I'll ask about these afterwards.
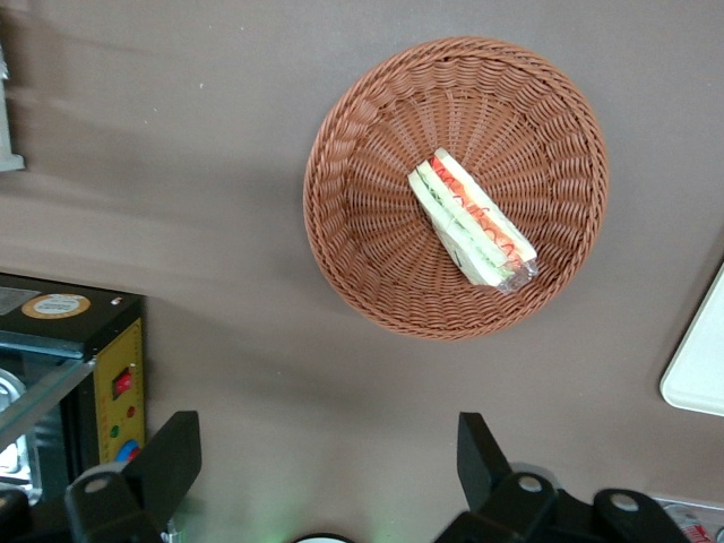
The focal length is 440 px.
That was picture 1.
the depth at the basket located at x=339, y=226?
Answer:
Approx. 18.4 in
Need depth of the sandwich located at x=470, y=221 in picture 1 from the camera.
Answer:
Approx. 15.6 in
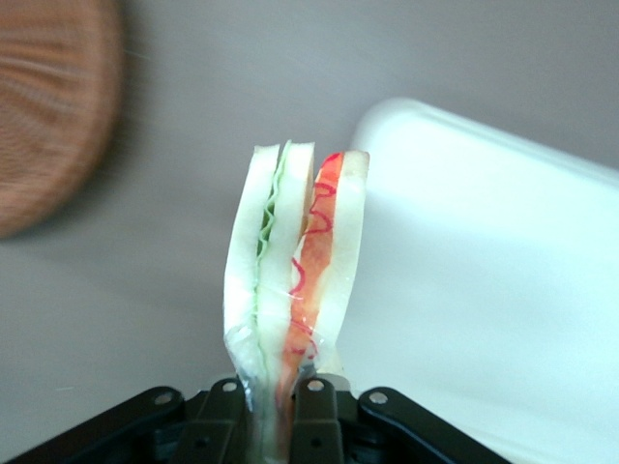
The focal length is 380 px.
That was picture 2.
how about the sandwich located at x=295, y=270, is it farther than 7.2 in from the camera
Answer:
No
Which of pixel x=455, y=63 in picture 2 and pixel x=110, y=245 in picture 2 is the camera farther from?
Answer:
Pixel x=110, y=245 in picture 2
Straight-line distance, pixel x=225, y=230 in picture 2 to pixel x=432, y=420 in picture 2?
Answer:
Approx. 9.6 in
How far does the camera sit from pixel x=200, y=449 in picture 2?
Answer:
Approx. 3.3 in
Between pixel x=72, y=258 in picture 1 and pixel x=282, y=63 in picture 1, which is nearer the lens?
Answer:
Pixel x=282, y=63 in picture 1
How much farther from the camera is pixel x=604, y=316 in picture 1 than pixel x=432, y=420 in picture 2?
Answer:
16.5 in
